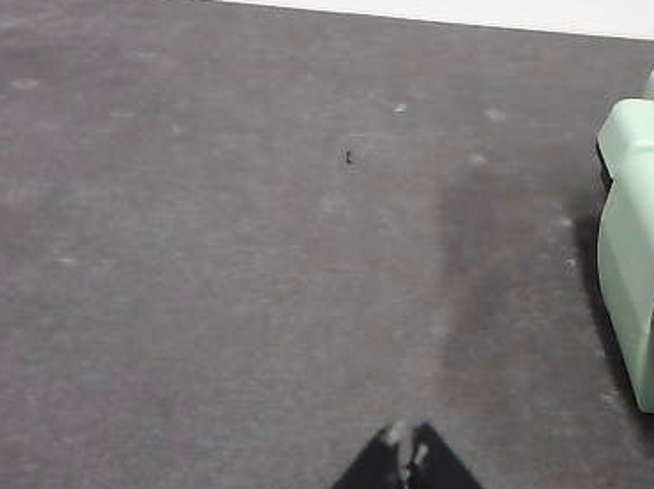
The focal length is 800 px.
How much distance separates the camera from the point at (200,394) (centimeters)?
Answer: 29.4 centimeters
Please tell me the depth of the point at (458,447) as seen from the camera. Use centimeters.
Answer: 27.4 centimeters
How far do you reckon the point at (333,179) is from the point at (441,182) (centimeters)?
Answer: 5.9 centimeters
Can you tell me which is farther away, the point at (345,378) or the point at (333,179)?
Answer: The point at (333,179)
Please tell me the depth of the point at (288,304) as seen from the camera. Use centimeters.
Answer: 34.0 centimeters
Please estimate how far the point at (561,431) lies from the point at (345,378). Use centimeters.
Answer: 8.2 centimeters
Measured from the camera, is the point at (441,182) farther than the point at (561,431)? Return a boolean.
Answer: True
